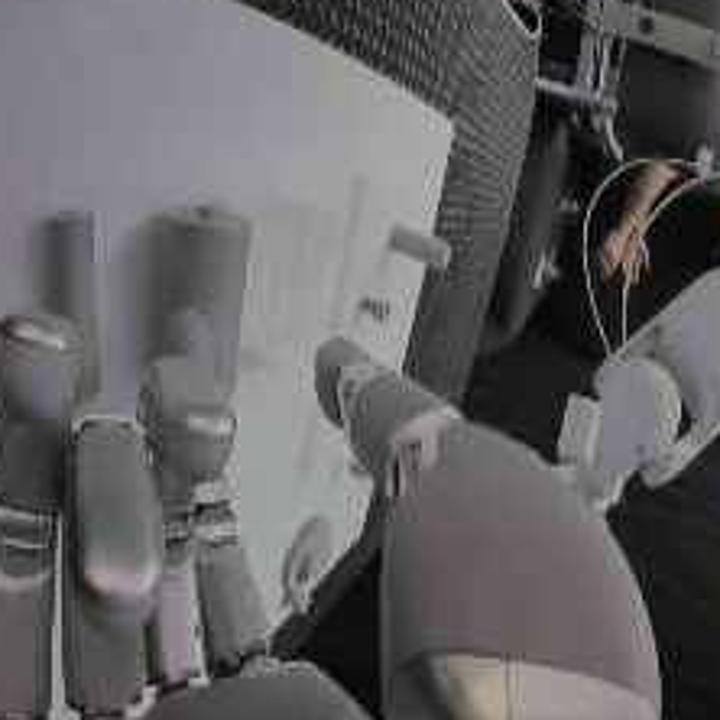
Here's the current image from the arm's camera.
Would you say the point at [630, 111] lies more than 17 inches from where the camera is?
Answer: Yes.
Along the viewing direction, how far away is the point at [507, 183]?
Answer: 62.4 centimeters.
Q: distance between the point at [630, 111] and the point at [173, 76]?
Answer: 130.1 centimeters.
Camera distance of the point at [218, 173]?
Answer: 16.8 centimeters.
